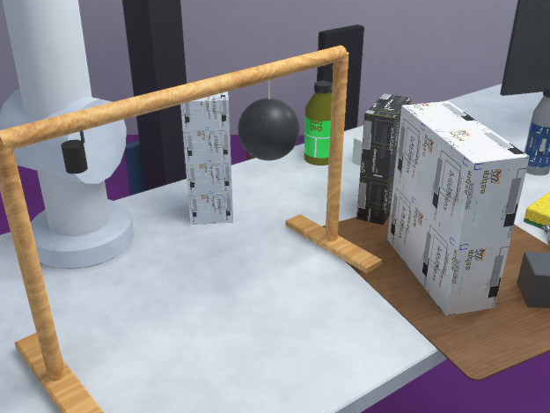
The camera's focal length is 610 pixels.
[request] In this image, which is closer: the surface at (x=79, y=243) or the bottle near (x=318, y=124)? Return JSON.
[reply] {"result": "surface at (x=79, y=243)"}
[request] Find the depth of the cap near (x=74, y=157). Measure in millimetres. Return JSON.
[reply] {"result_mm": 536}
[request] From where this photo was taken, how far away is the surface at (x=441, y=240)? Measure in millimetres. Return JSON.
[reply] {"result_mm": 711}
[request] Please give distance of the bottle near (x=318, y=124) from the cap near (x=74, y=157). Measure in millimetres. Return JSON.
[reply] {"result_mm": 583}
[request] What is the Euclidean distance between the surface at (x=79, y=243) and the surface at (x=442, y=114)? Measure in millimetres. Return JSON.
[reply] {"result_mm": 495}
[request] What is the true 3D distance from the surface at (x=441, y=240) to the surface at (x=506, y=220)? Measure in millimetres. Return JSON.
[reply] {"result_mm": 76}
[request] What distance is the surface at (x=442, y=114) from the camera at? Measure in millimetres. Return JSON.
[reply] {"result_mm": 743}
